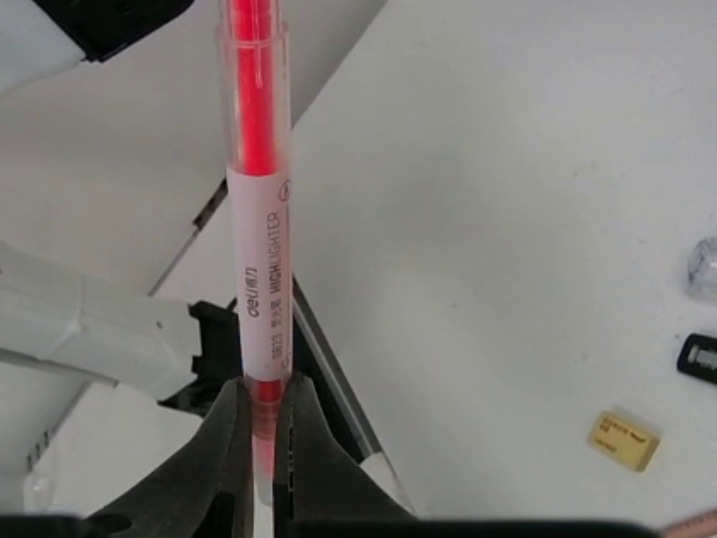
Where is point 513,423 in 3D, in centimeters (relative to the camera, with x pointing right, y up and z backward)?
(10.4, -10.5, -46.0)

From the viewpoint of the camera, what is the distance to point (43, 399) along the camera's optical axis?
37.68 inches

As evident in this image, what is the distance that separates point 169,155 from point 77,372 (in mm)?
365

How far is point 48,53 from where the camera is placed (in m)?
0.247

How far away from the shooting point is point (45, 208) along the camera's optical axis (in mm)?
740

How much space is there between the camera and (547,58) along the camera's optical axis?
21.09 inches

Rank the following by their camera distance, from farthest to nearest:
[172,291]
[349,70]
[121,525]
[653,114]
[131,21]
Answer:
[172,291], [349,70], [653,114], [131,21], [121,525]

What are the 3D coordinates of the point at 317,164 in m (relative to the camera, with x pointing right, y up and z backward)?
(-0.043, 0.108, -0.704)

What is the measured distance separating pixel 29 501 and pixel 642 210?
0.930 metres

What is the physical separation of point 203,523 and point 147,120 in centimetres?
71.3

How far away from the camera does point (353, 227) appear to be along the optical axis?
63.5cm

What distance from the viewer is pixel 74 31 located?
240 mm

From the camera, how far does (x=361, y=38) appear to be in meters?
0.715

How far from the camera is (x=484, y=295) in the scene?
20.04 inches

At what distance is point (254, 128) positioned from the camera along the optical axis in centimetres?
9.5

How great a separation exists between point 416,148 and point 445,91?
5.5 cm

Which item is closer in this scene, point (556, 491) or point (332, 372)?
point (556, 491)

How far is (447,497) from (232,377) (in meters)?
0.181

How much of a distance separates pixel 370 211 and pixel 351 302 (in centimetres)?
8.6

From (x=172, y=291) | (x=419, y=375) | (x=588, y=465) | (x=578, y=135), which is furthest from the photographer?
(x=172, y=291)

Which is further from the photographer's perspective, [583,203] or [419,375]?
[419,375]

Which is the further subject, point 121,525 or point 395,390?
point 395,390

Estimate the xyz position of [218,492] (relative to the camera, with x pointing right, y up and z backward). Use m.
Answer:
(-0.017, -0.028, -0.081)
